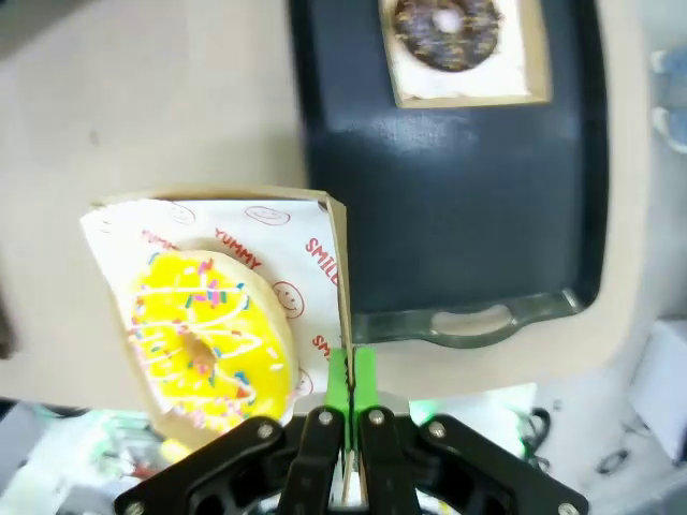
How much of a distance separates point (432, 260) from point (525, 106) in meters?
0.17

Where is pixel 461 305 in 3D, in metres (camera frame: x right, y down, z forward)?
(0.119, 0.040, 0.386)

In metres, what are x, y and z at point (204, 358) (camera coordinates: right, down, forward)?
(-0.062, 0.041, 0.161)

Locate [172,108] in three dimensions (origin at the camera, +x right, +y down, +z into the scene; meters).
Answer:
(-0.162, -0.147, 0.321)

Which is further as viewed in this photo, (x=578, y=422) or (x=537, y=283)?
(x=578, y=422)

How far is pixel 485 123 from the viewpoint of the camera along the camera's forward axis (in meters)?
0.32

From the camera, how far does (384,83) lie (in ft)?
1.01

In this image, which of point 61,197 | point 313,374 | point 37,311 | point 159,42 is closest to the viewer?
point 313,374

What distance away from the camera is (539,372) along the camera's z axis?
0.42m

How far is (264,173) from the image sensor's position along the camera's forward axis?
1.128ft

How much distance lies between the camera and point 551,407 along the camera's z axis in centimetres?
160.9

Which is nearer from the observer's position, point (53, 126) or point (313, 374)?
point (313, 374)

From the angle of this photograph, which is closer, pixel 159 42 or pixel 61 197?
pixel 159 42

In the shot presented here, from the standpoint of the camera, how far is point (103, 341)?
0.42 m

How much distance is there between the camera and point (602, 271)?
1.127 ft

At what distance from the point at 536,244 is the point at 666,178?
140.6cm

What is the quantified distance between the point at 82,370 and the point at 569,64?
2.240ft

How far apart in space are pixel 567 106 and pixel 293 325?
330 mm

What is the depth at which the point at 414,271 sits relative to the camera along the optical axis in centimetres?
37.2

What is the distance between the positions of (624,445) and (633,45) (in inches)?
95.18

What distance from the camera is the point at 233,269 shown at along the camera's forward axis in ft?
0.47

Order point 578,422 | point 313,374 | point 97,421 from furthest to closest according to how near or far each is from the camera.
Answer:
point 578,422
point 97,421
point 313,374

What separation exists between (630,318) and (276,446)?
49.0 cm
